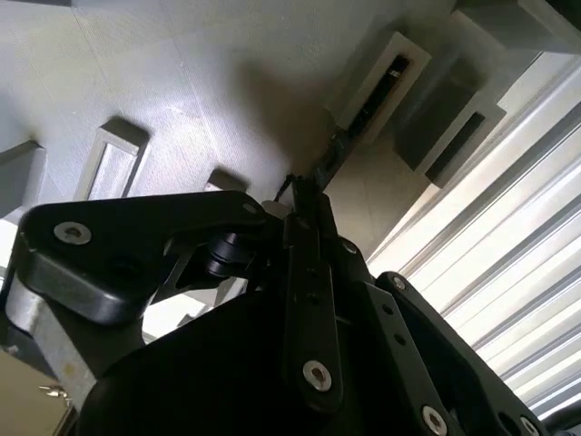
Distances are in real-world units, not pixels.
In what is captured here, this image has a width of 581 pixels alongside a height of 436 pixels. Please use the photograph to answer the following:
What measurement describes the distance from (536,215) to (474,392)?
0.139 m

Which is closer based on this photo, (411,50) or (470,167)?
(411,50)

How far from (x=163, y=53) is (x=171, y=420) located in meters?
0.128

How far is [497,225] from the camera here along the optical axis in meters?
0.183

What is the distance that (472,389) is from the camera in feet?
0.259

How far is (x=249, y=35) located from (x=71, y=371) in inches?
4.76

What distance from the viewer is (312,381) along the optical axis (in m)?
0.061

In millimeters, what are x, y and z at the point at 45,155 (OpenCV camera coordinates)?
(-106, -27, 154)

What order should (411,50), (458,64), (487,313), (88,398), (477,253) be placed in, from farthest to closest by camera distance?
1. (487,313)
2. (477,253)
3. (458,64)
4. (411,50)
5. (88,398)

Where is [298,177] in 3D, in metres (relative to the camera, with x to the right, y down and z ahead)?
(0.004, -0.017, 0.156)

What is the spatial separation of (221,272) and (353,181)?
3.13 inches

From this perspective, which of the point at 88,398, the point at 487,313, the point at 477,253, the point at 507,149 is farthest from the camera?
the point at 487,313

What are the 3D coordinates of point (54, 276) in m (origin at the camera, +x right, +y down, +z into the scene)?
(-0.043, 0.011, 0.064)

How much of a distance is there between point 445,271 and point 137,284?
17.3 cm

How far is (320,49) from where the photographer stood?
13.6 cm

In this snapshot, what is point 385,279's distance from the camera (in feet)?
0.371

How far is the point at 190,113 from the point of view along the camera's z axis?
0.147 metres

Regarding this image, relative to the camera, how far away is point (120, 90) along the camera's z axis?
0.466 feet

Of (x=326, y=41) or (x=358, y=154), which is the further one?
(x=358, y=154)

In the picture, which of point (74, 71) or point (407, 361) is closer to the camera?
point (407, 361)

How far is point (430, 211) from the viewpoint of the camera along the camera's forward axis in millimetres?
179

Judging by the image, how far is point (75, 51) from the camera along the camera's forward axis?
0.135 m

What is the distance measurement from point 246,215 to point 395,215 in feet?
0.296
